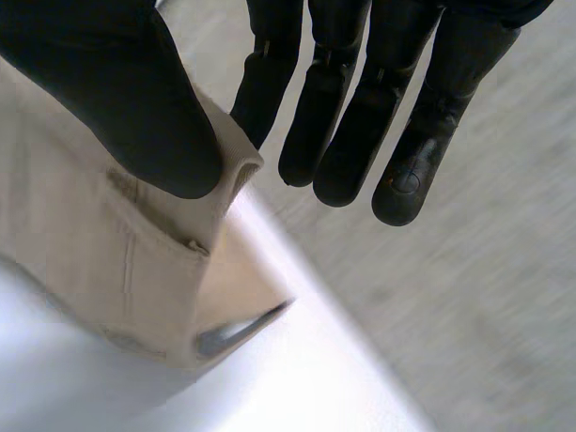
distance camera to the spot at pixel column 502, row 104:
0.542 m
the spot at pixel column 404, row 288 camera range:
0.578 m
farther from lens, the spot at pixel column 246, row 344 or the spot at pixel column 256, row 180:
The spot at pixel column 256, row 180
the spot at pixel column 304, row 419 depth estimate:
0.342 m
the spot at pixel column 450, row 280 depth:
0.552 m
